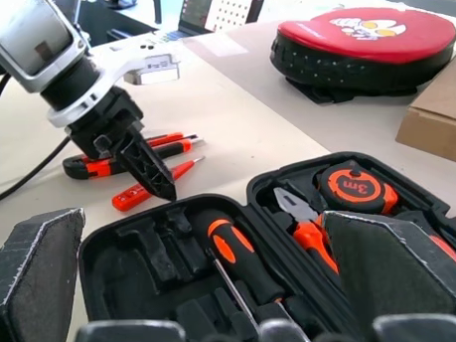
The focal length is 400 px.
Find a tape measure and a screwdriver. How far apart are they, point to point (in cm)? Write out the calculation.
Tape measure: pixel (349, 187), depth ≈ 33.9 cm
Screwdriver: pixel (229, 244), depth ≈ 29.7 cm
Difference in the image plane ≈ 11.7 cm
Depth difference = 33.9 − 29.7 = 4.2 cm
Distance = √(difference in the image plane² + depth difference²) = √(11.7² + 4.2²) = 12.4 cm
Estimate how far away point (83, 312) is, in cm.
29.0
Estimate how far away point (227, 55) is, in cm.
65.6
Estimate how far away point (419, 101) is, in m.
0.427
